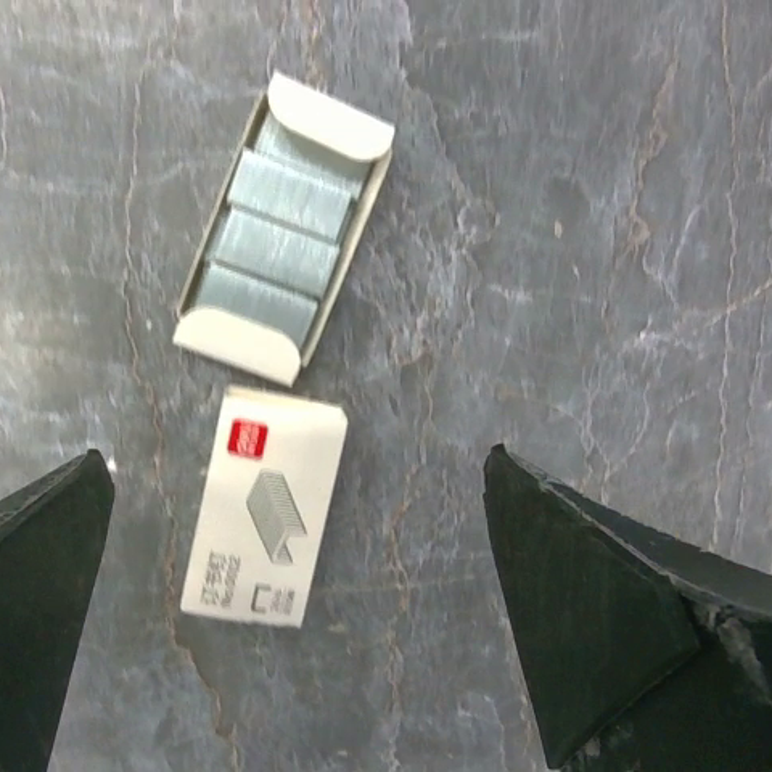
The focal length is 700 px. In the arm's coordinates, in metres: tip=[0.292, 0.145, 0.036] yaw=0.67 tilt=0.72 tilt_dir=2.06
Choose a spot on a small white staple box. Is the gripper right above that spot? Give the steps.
Small white staple box: at (279, 433)
Where the gripper would land: (287, 450)
Offset right in the picture ≈ -0.002 m
Offset up in the picture ≈ 0.004 m
Picture right, in the arm's axes = (cos(yaw), sin(yaw)) = (cos(0.67), sin(0.67)) = (0.784, 0.621)
Picture up, in the arm's axes = (-sin(yaw), cos(yaw)) = (-0.621, 0.784)
Move = offset right × picture right + offset up × picture up = -0.002 × (0.784, 0.621) + 0.004 × (-0.621, 0.784) = (-0.004, 0.002) m
Goal = tip + move = (0.292, 0.145) + (-0.004, 0.002) = (0.288, 0.147) m
Distance to move = √((-0.004)² + 0.002²) = 0.004 m
Lined up (within 0.02 m)? 0.004 < 0.02, so yes
